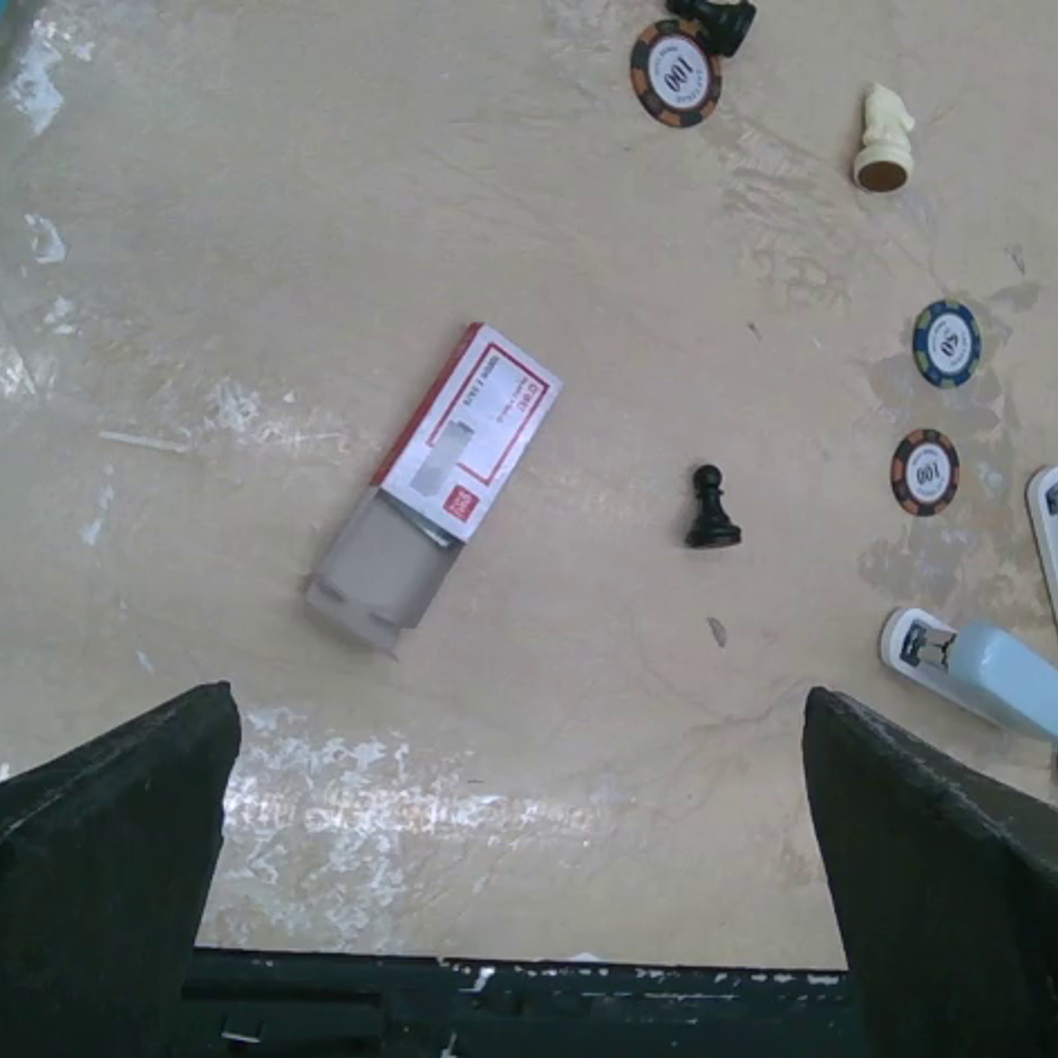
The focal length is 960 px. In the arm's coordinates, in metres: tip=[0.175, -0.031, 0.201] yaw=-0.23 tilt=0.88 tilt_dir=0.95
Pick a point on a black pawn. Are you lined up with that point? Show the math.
Black pawn: pixel (712, 535)
Spot straight below the gripper: (305, 589)
Offset right in the image ~ 0.154 m
Offset up in the image ~ 0.017 m
Image right, in the arm's axes = (cos(yaw), sin(yaw)) = (cos(-0.23), sin(-0.23)) = (0.974, -0.228)
Image up, in the arm's axes = (-sin(yaw), cos(yaw)) = (0.228, 0.974)
Move = offset right * image right + offset up * image up = 0.154 * (0.974, -0.228) + 0.017 * (0.228, 0.974) = (0.154, -0.019) m
Target = tip + move = (0.175, -0.031) + (0.154, -0.019) = (0.329, -0.050) m
Length of the move = sqrt(0.154**2 + (-0.019)**2) = 0.155 m
Lined up (within 0.02 m)? 0.155 >= 0.02, so no
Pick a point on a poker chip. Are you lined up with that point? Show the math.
Poker chip: pixel (929, 457)
Spot straight below the gripper: (305, 589)
Offset right in the image ~ 0.279 m
Offset up in the image ~ 0.050 m
Image right, in the arm's axes = (cos(yaw), sin(yaw)) = (cos(-0.23), sin(-0.23)) = (0.974, -0.228)
Image up, in the arm's axes = (-sin(yaw), cos(yaw)) = (0.228, 0.974)
Move = offset right * image right + offset up * image up = 0.279 * (0.974, -0.228) + 0.050 * (0.228, 0.974) = (0.283, -0.015) m
Target = tip + move = (0.175, -0.031) + (0.283, -0.015) = (0.458, -0.046) m
Length of the move = sqrt(0.283**2 + (-0.015)**2) = 0.283 m
Lined up (within 0.02 m)? 0.283 >= 0.02, so no
